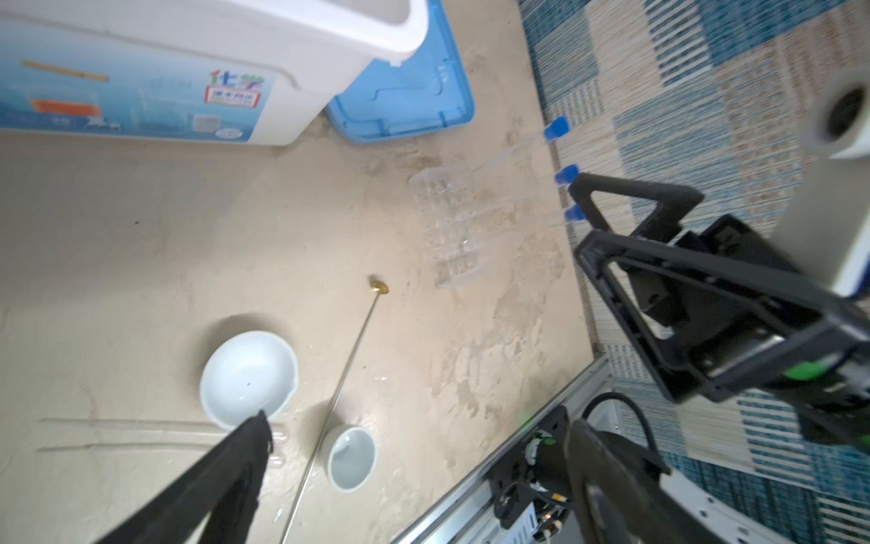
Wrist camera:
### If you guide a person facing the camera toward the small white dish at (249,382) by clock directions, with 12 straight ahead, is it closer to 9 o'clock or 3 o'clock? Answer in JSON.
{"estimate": "3 o'clock"}

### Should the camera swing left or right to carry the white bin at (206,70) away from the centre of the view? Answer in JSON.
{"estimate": "right"}

